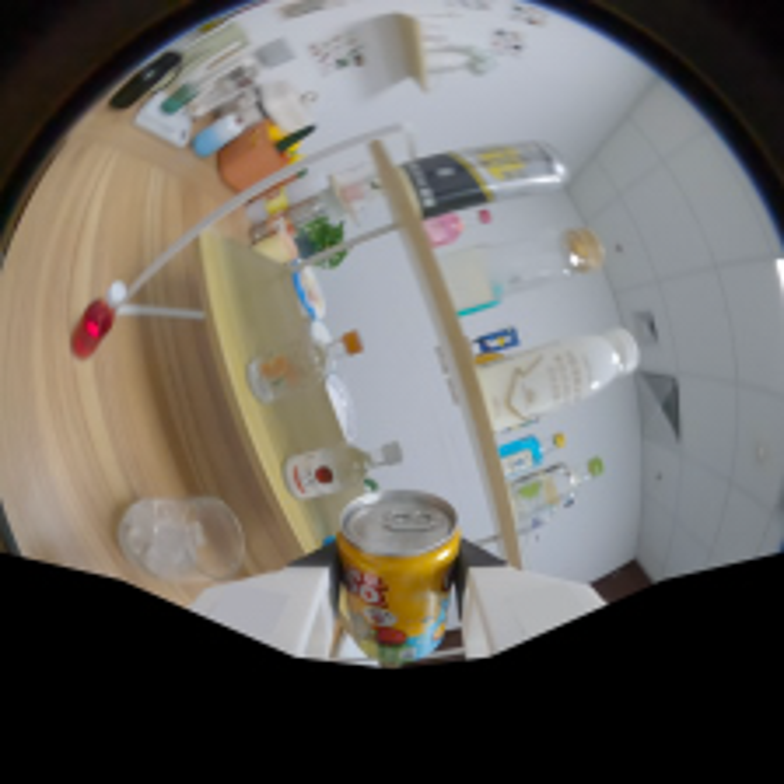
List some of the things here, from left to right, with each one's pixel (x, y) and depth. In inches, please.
clear plastic cup: [180, 540]; 5.5 in
clear glass bottle: [299, 365]; 8.8 in
green potted plant: [316, 236]; 49.6 in
clear glass bottle: [344, 467]; 9.0 in
pink bottle: [442, 229]; 11.7 in
black and yellow can: [453, 180]; 7.2 in
white bottle: [519, 386]; 7.9 in
clear glass bottle: [530, 264]; 7.6 in
clear glass bottle: [537, 495]; 8.6 in

